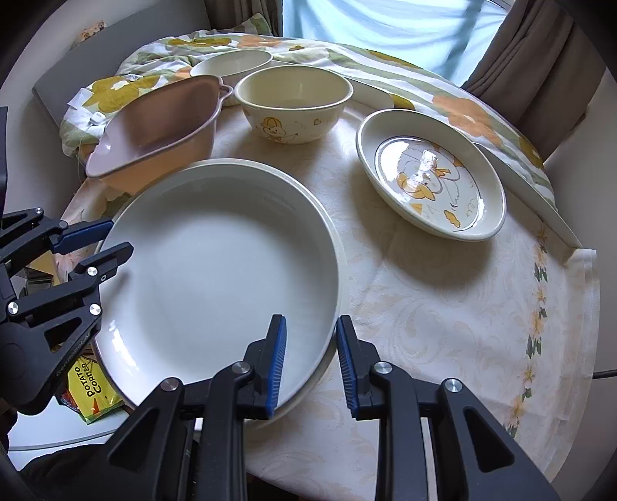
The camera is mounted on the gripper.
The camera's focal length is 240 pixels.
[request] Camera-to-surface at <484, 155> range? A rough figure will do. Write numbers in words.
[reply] Twenty centimetres.
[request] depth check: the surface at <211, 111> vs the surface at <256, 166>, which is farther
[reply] The surface at <211, 111>.
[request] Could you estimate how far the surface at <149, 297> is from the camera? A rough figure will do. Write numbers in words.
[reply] Fifteen centimetres.
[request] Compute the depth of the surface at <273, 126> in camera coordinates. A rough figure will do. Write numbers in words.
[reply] Eighteen centimetres.
